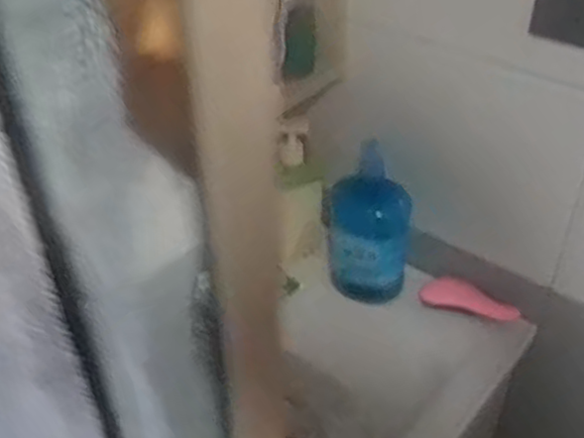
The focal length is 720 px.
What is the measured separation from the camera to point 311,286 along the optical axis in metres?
1.083

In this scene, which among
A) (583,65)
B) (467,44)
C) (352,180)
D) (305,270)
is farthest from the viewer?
(305,270)

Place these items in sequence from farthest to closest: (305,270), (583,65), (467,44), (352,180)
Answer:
(305,270)
(352,180)
(467,44)
(583,65)

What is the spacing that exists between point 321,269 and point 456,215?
0.699 feet

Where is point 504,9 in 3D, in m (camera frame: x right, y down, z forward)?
(0.247, -0.243, 0.855)

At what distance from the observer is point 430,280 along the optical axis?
3.561 ft

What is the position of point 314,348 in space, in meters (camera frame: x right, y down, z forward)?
(0.034, 0.193, 1.070)

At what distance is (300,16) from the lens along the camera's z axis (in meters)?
0.990

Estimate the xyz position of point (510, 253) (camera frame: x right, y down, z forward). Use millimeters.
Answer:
(305, 48, 1010)

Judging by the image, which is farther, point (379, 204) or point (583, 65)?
point (379, 204)

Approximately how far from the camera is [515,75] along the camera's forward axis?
892 millimetres

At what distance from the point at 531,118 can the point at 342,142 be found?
27.0cm

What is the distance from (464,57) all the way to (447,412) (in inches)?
19.55

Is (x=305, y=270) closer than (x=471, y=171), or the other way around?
(x=471, y=171)

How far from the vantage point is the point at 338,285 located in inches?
42.63

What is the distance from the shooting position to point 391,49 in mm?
971

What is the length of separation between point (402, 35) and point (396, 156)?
170 millimetres

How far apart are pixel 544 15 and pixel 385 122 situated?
0.267m

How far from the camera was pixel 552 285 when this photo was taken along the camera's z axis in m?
0.984

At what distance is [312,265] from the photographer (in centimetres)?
111.7

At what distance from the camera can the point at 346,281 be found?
1.055 m

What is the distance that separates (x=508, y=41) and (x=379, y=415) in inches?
21.43

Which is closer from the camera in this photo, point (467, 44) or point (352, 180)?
point (467, 44)
